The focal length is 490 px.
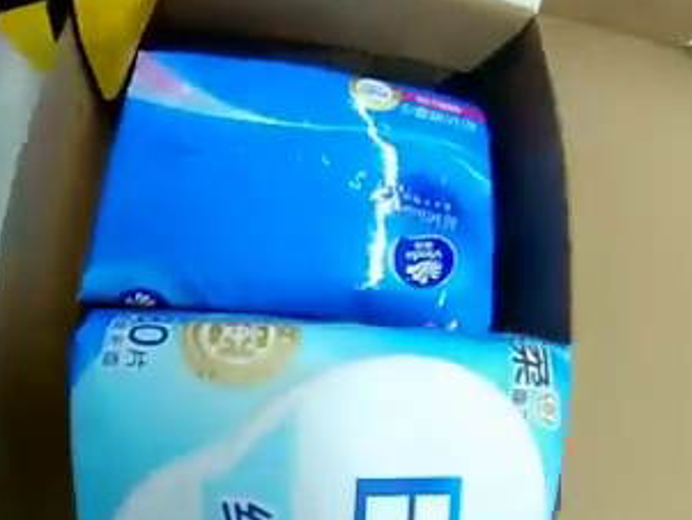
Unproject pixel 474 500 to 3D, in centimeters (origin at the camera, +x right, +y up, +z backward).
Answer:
(2.2, -3.7, -6.8)

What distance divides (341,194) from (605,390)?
0.322ft

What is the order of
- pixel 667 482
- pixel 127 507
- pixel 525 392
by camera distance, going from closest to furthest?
pixel 127 507 → pixel 525 392 → pixel 667 482

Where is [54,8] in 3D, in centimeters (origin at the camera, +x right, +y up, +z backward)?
(-8.4, 8.5, -11.6)

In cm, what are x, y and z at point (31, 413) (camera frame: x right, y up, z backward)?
(-8.9, -4.0, -11.1)

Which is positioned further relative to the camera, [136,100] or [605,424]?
[136,100]

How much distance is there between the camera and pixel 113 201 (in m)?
0.141

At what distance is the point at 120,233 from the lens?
0.455ft

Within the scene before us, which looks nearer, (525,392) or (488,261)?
(525,392)

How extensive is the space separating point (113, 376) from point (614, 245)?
0.446 feet

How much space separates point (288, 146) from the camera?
0.154 metres

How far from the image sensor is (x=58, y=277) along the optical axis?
13.2 cm

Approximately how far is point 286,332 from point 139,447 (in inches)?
1.12

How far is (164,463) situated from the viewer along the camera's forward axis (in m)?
0.061

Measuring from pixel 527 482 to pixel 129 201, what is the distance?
13.3 cm

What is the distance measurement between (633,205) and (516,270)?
0.152 ft

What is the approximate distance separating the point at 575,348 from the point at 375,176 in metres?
0.080

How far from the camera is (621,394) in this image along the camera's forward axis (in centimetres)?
12.0

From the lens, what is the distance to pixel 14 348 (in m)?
0.105

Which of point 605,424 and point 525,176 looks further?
point 525,176

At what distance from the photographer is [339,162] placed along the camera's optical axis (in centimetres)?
15.5

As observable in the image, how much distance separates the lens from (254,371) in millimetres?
69

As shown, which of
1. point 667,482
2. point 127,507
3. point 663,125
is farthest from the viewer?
point 663,125
